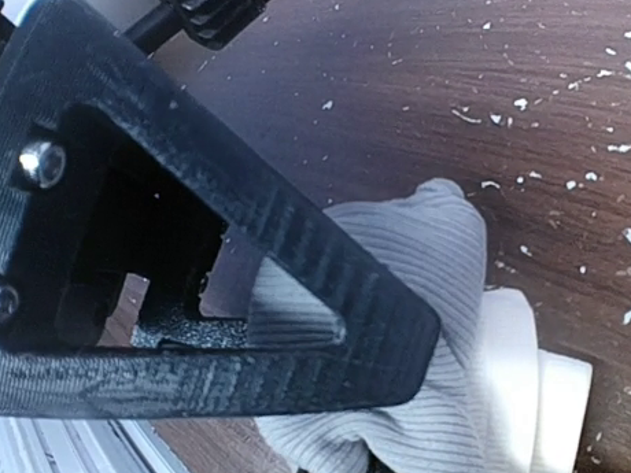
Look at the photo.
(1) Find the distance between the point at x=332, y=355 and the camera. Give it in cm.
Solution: Approximately 6.5 cm.
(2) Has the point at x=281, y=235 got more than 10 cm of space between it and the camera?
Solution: No.
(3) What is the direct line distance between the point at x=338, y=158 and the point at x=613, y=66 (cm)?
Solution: ~10.4 cm
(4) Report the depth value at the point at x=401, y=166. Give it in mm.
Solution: The camera is 154 mm from the point at x=401, y=166.
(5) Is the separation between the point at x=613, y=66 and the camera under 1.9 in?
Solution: No.
